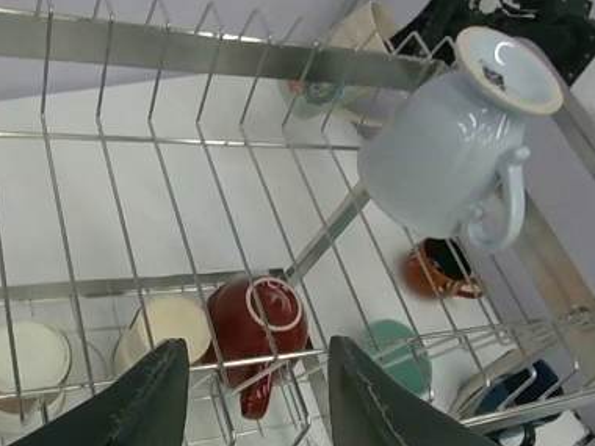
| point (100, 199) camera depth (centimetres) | 71.1 |
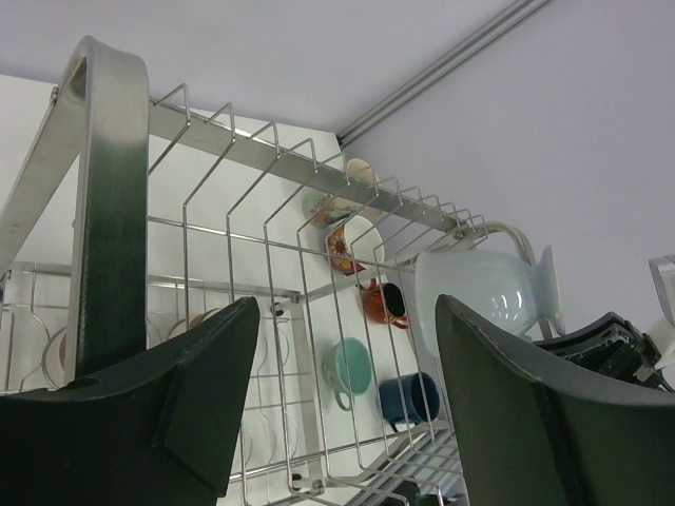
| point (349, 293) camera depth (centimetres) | 82.9 |
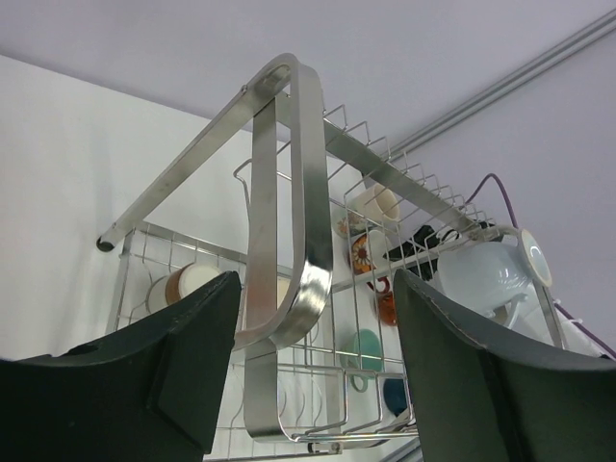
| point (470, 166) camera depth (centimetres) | 93.5 |
